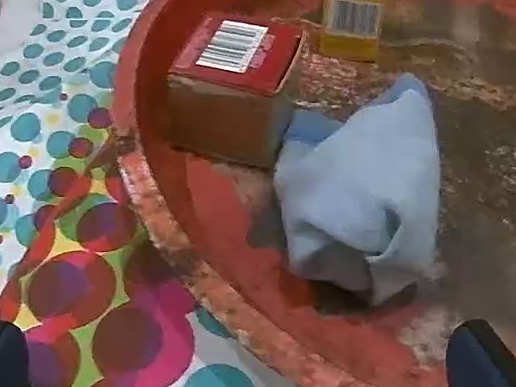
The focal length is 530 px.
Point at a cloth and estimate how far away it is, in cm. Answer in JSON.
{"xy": [356, 187], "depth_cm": 15.5}
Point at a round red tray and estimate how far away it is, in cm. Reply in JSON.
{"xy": [490, 15], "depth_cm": 30.3}
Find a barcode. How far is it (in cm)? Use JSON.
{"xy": [231, 50], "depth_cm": 20.4}
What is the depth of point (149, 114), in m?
0.215
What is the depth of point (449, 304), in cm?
17.8
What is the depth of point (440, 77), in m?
0.262
